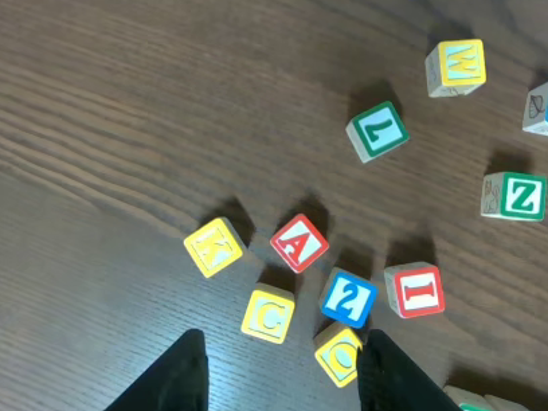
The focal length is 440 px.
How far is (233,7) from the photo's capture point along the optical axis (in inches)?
12.84

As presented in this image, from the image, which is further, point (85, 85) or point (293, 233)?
point (85, 85)

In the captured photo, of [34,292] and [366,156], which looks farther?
[34,292]

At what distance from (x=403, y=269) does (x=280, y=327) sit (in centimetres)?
9.1

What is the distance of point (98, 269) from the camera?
1.065ft

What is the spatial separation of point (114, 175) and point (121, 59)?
8.7cm

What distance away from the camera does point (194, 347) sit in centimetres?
8.4

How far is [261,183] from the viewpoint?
322mm

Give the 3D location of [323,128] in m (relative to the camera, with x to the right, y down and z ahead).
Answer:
(0.036, -0.057, 0.322)

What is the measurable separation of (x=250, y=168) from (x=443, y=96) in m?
0.152

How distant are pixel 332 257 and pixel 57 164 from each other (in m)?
0.216

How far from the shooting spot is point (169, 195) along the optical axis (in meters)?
0.324

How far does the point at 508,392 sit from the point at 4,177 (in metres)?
0.405

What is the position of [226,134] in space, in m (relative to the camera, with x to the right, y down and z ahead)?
(-0.035, -0.052, 0.324)

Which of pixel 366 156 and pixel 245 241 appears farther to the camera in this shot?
pixel 245 241

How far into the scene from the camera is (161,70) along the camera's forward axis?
1.071ft

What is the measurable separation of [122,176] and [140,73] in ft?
0.258

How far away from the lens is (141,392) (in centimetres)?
6.7

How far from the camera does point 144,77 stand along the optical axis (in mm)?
327

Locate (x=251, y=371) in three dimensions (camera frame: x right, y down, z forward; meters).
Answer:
(-0.016, 0.121, 0.320)

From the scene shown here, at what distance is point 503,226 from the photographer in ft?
1.039
